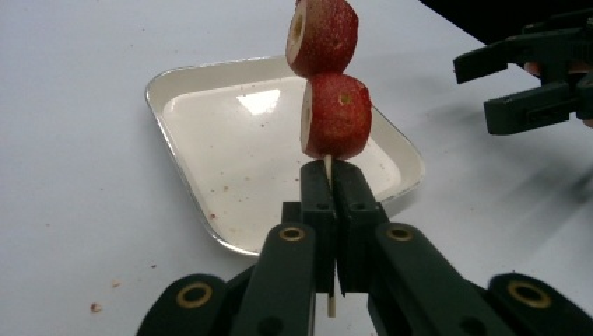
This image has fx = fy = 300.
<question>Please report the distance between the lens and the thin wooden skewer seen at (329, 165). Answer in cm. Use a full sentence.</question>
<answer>The thin wooden skewer seen at (329, 165) appears at a camera distance of 10.0 cm.</answer>
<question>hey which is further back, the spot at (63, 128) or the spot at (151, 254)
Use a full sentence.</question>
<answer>Out of the spot at (63, 128) and the spot at (151, 254), the one further from the camera is the spot at (63, 128).</answer>
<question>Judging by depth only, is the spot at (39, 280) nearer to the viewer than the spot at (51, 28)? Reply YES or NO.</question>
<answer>YES.</answer>
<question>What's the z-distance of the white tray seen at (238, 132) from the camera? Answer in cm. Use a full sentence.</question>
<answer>From where the picture was taken, the white tray seen at (238, 132) is about 20.5 cm away.</answer>
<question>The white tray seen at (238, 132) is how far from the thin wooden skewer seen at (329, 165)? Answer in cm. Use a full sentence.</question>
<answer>Measured point to point, the thin wooden skewer seen at (329, 165) and the white tray seen at (238, 132) are 11.9 cm apart.</answer>
